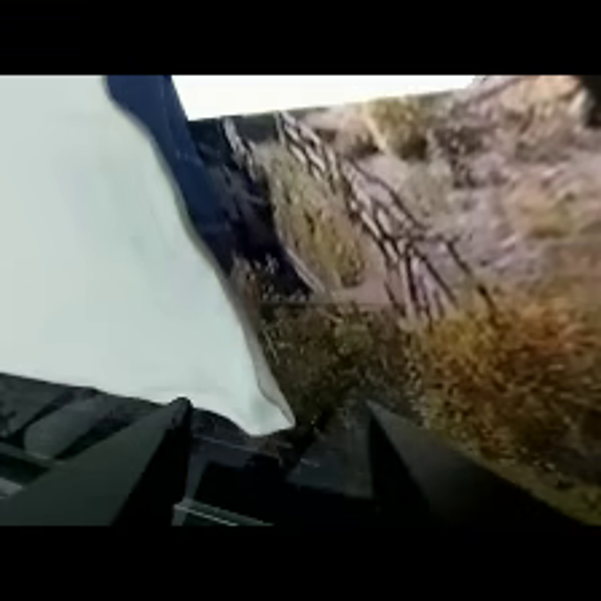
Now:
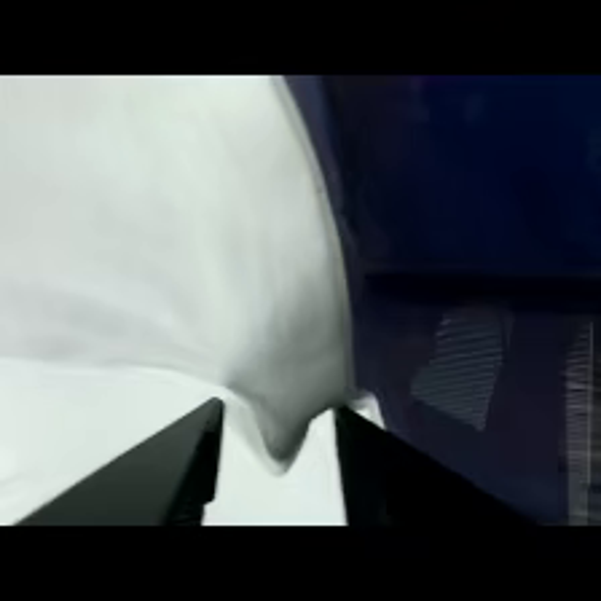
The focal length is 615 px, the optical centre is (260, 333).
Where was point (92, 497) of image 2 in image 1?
on the gripper
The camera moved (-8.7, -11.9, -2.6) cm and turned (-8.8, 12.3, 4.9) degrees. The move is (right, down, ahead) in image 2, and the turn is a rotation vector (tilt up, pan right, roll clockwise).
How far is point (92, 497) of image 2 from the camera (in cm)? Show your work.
Same point in image 1: it moves with the camera, so can't triangulate
Depth by eye ~ 14.6 cm
